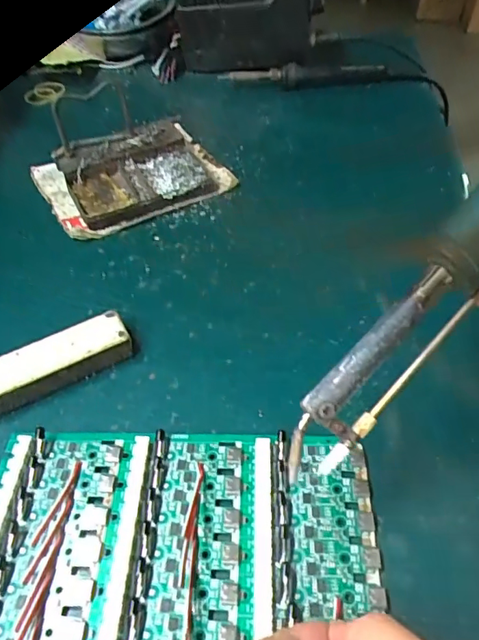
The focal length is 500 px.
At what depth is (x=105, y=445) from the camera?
0.870 feet

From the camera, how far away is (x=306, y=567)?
0.223 m

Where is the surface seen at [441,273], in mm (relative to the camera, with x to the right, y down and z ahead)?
(85, -20, 208)

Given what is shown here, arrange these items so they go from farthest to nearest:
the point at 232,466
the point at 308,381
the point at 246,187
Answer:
the point at 246,187 → the point at 308,381 → the point at 232,466

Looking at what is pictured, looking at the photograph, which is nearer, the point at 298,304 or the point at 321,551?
the point at 321,551

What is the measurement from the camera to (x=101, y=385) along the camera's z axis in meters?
0.295

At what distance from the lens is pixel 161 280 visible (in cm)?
35.4

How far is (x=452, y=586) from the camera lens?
0.720ft

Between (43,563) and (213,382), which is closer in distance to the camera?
(43,563)

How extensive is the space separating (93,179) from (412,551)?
1.183 ft

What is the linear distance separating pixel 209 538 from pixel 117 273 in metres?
0.199

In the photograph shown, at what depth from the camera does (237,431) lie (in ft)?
0.894

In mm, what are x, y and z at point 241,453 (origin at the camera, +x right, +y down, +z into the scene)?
(1, 70, 259)

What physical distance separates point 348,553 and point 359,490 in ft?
0.099

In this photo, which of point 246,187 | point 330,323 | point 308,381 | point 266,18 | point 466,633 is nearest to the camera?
point 466,633

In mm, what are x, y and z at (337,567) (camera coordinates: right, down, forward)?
(44, 111, 223)

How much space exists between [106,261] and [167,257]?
0.149 feet

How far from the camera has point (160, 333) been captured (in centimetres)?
32.3

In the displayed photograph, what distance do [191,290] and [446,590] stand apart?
0.228 m

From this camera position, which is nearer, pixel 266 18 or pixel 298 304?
pixel 298 304

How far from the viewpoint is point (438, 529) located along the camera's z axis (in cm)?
23.5

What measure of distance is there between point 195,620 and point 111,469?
83 millimetres

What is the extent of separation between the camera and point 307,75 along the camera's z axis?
540 millimetres
